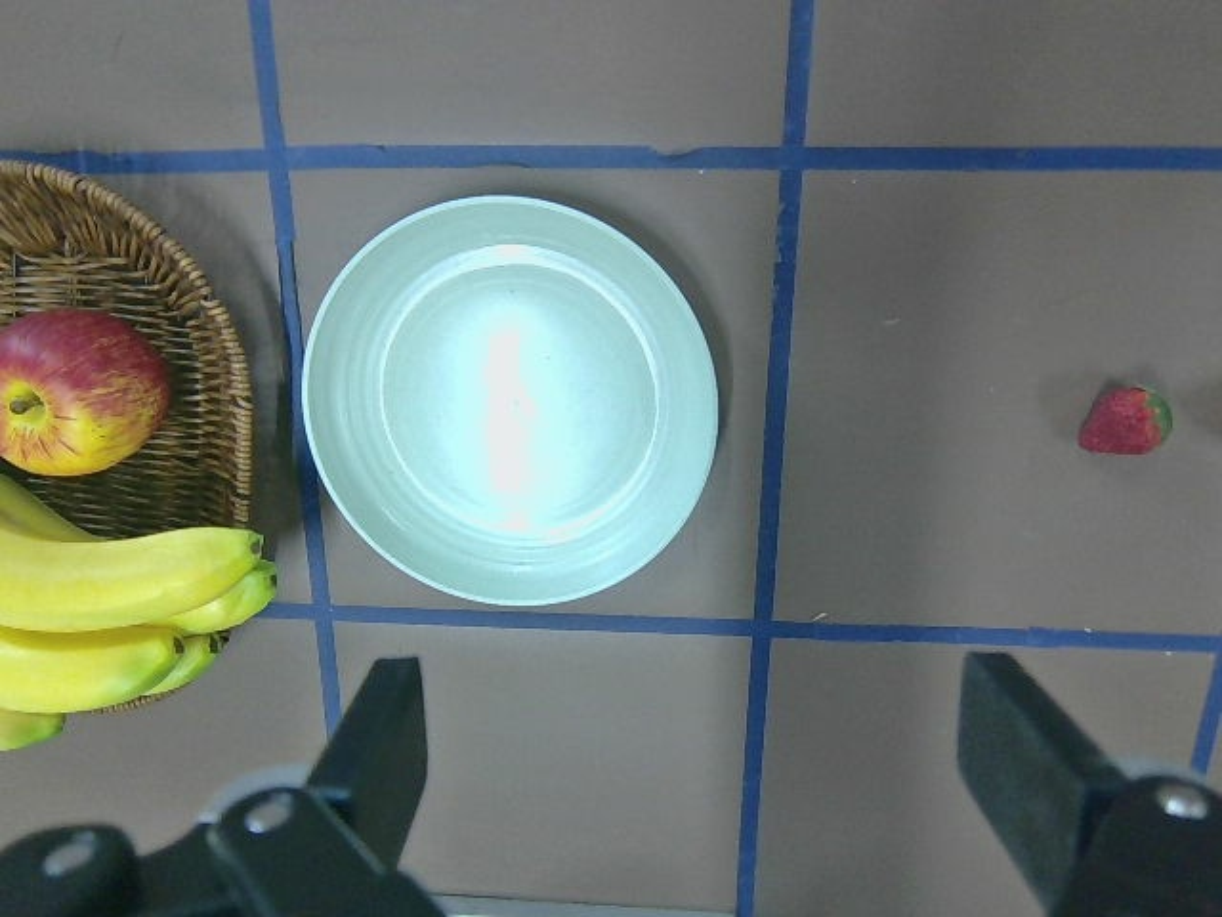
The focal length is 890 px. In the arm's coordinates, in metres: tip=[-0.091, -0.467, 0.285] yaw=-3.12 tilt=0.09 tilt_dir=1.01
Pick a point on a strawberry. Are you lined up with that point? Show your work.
Strawberry: at (1131, 419)
Spot straight below the gripper: (693, 376)
Offset right in the picture ~ 0.198 m
Offset up in the picture ~ -0.019 m
Picture right, in the arm's axes = (cos(yaw), sin(yaw)) = (cos(-3.12), sin(-3.12)) = (-1.000, -0.022)
Picture up, in the arm's axes = (-sin(yaw), cos(yaw)) = (0.022, -1.000)
Move = offset right * picture right + offset up * picture up = 0.198 * (-1.000, -0.022) + (-0.019) * (0.022, -1.000) = (-0.198, 0.015) m
Goal = tip + move = (-0.091, -0.467) + (-0.198, 0.015) = (-0.289, -0.452) m
Length of the move = sqrt((-0.198)**2 + 0.015**2) = 0.199 m
Lined up (within 0.02 m)? 0.199 >= 0.02, so no
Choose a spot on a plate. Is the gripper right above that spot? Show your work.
Plate: at (510, 386)
Spot straight below the gripper: (693, 376)
Offset right in the picture ~ -0.089 m
Offset up in the picture ~ -0.007 m
Picture right, in the arm's axes = (cos(yaw), sin(yaw)) = (cos(-3.12), sin(-3.12)) = (-1.000, -0.022)
Picture up, in the arm's axes = (-sin(yaw), cos(yaw)) = (0.022, -1.000)
Move = offset right * picture right + offset up * picture up = -0.089 * (-1.000, -0.022) + (-0.007) * (0.022, -1.000) = (0.089, 0.009) m
Goal = tip + move = (-0.091, -0.467) + (0.089, 0.009) = (-0.002, -0.458) m
Length of the move = sqrt(0.089**2 + 0.009**2) = 0.089 m
Lined up (within 0.02 m)? 0.089 >= 0.02, so no
